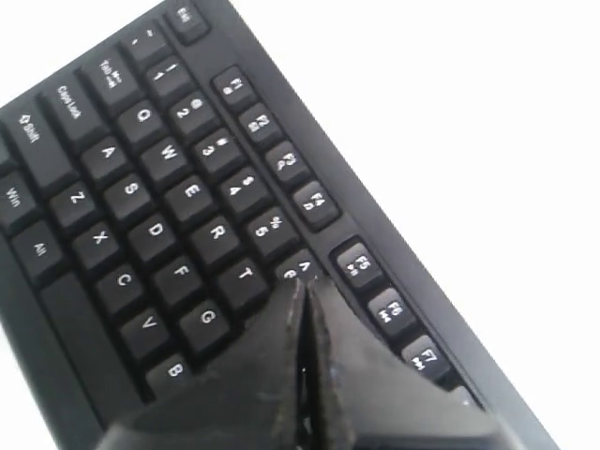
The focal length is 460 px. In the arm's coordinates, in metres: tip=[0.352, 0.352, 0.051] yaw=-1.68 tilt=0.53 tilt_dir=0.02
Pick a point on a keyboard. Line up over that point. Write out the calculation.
Keyboard: pixel (173, 185)
Where the gripper would land: (310, 322)
Offset right in the image ≈ -0.053 m
Offset up in the image ≈ 0.051 m
Image right, in the arm's axes = (cos(yaw), sin(yaw)) = (cos(-1.68), sin(-1.68)) = (-0.109, -0.994)
Image up, in the arm's axes = (-sin(yaw), cos(yaw)) = (0.994, -0.109)
Move = offset right × image right + offset up × image up = -0.053 × (-0.109, -0.994) + 0.051 × (0.994, -0.109) = (0.056, 0.047) m
Target = tip + move = (0.352, 0.352) + (0.056, 0.047) = (0.408, 0.399) m
Distance to move = √(0.056² + 0.047²) = 0.073 m
Lined up to begin with (within 0.02 m)? 0.073 ≥ 0.02, so no
